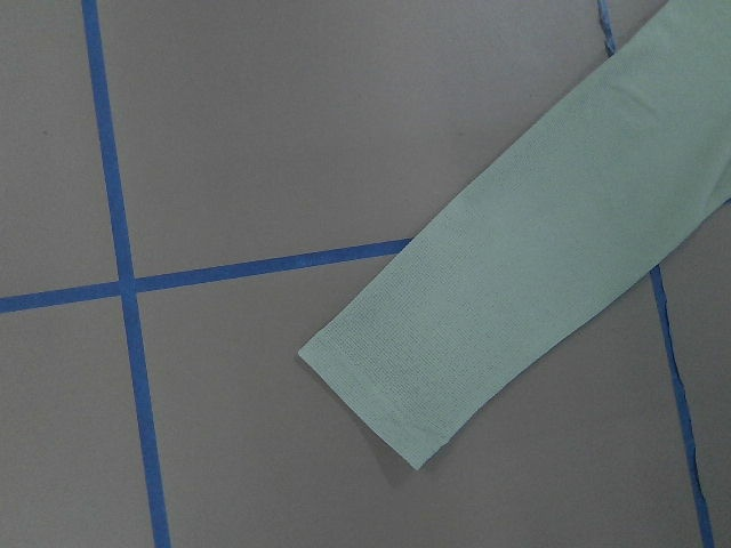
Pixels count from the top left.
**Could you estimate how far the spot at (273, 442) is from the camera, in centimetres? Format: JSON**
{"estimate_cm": 36.9}

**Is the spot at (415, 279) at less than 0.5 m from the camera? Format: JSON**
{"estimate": true}

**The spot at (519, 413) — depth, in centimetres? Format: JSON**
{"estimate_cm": 39.9}

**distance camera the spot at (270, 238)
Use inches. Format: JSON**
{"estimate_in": 15.0}

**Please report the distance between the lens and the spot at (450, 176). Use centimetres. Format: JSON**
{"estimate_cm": 40.9}

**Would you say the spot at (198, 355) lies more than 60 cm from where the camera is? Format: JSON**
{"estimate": false}

